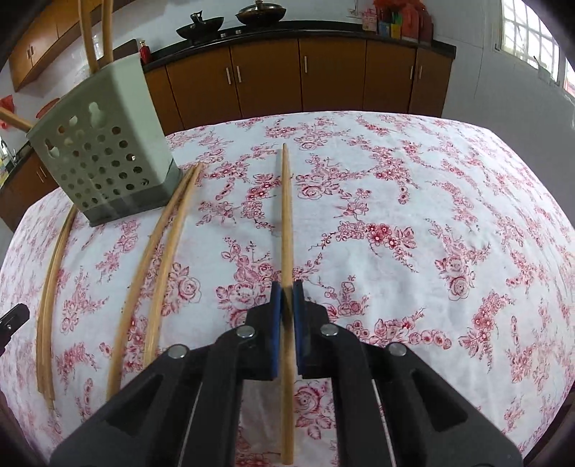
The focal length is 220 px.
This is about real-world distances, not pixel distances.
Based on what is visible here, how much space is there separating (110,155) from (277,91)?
120.1 centimetres

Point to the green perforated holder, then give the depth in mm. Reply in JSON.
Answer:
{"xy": [104, 158], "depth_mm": 127}

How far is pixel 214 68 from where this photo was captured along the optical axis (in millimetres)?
886

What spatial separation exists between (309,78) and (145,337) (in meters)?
1.332

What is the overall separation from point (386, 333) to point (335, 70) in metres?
1.342

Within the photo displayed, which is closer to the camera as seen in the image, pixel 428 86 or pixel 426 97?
pixel 428 86

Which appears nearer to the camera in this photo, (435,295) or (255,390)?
(255,390)

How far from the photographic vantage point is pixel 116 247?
154mm

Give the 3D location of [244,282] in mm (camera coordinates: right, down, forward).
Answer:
(-26, 29, 132)

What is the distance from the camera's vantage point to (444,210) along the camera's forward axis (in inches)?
6.21

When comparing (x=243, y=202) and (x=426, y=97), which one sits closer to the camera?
(x=243, y=202)

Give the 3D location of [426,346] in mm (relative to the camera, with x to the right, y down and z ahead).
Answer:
(80, 64, 96)

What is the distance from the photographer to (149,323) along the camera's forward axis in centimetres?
11.3

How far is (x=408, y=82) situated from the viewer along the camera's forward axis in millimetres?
1026

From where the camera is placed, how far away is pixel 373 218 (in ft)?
0.517

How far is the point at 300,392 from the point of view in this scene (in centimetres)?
9.1

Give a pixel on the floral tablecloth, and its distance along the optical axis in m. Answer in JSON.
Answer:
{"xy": [413, 215], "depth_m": 0.156}

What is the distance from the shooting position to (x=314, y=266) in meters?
0.136

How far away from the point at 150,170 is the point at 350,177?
6.88 inches
